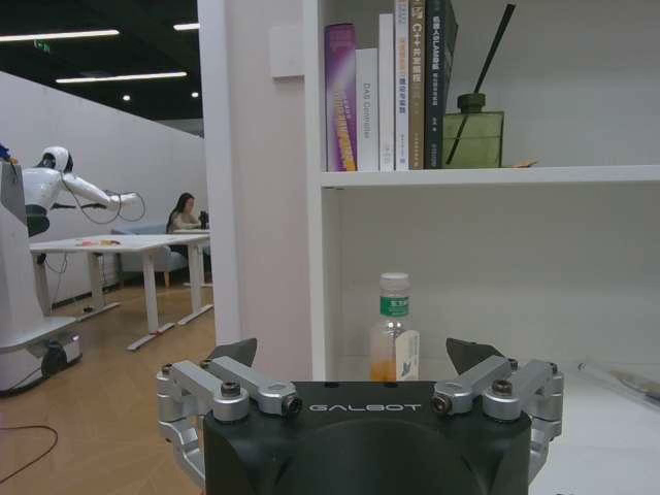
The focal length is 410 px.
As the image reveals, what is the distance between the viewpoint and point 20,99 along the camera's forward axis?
3719 millimetres

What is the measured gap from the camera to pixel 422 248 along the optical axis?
762 millimetres

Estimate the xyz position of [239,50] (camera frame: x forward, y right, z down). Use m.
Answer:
(0.762, -0.173, -0.386)

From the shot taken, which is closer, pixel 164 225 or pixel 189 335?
pixel 189 335

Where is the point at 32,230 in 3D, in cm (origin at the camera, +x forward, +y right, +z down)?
(246.5, -183.1, -14.4)

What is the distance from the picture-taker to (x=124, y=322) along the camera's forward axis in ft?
11.859

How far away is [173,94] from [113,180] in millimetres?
2347

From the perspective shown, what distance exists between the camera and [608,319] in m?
0.736

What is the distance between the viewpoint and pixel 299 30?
0.734 metres

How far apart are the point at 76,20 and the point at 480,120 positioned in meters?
7.218

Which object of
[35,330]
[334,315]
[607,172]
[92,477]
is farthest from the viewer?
[35,330]

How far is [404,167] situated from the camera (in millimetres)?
564

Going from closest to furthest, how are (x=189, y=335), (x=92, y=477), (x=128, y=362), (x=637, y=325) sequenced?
1. (x=637, y=325)
2. (x=92, y=477)
3. (x=128, y=362)
4. (x=189, y=335)

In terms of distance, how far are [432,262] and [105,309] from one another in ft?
13.329

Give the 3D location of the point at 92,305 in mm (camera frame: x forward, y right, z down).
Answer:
(4090, -2425, 527)

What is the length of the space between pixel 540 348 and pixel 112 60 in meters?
7.168

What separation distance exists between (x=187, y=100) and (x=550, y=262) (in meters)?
6.837

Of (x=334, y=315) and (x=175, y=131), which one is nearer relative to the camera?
(x=334, y=315)

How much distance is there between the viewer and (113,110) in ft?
15.926

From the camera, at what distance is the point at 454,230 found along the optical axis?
0.750 meters

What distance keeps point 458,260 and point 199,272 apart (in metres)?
3.621

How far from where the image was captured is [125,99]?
6.390 meters

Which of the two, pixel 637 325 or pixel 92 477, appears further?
pixel 92 477
